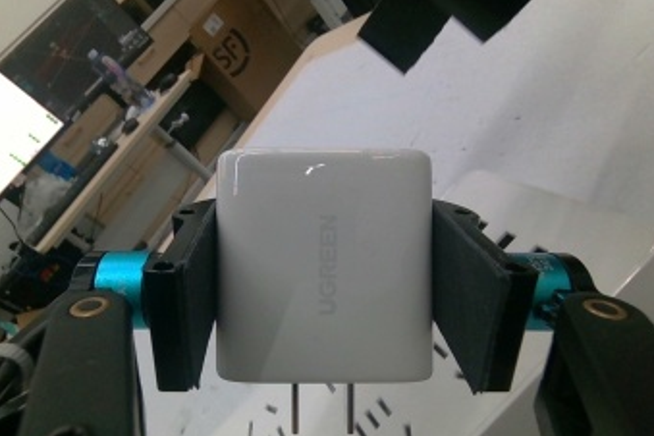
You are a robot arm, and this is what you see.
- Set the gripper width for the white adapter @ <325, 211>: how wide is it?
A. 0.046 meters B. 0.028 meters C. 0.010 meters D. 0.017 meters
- A
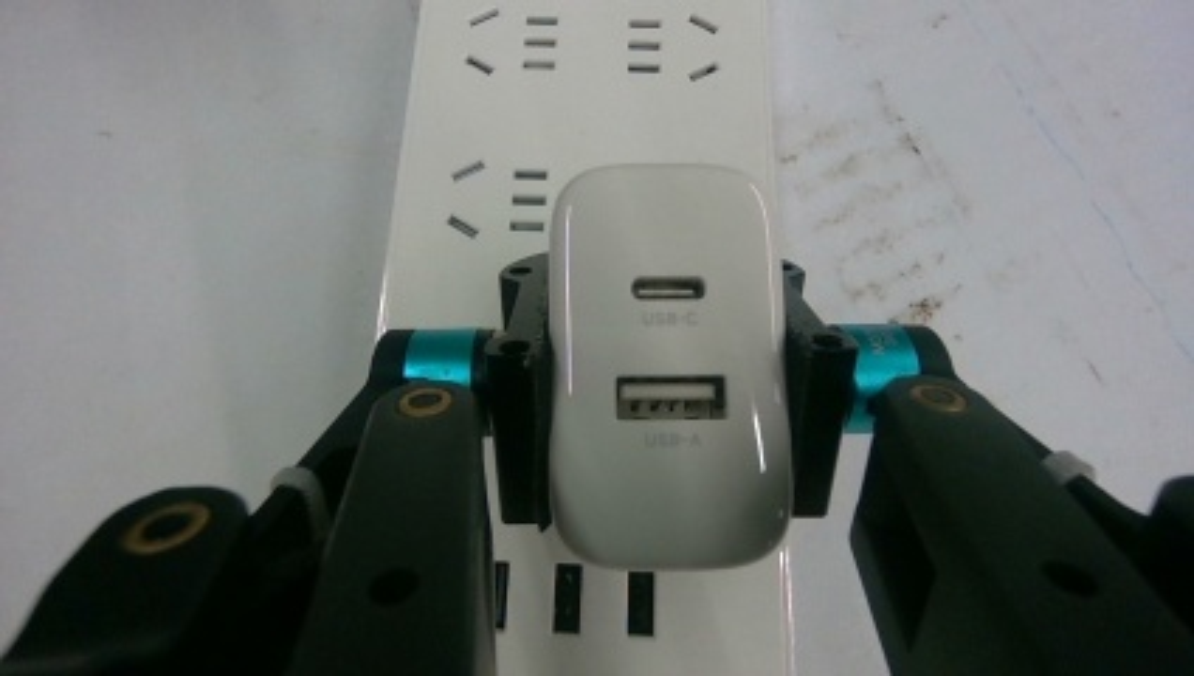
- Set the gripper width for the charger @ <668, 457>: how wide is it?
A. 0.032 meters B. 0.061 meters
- A
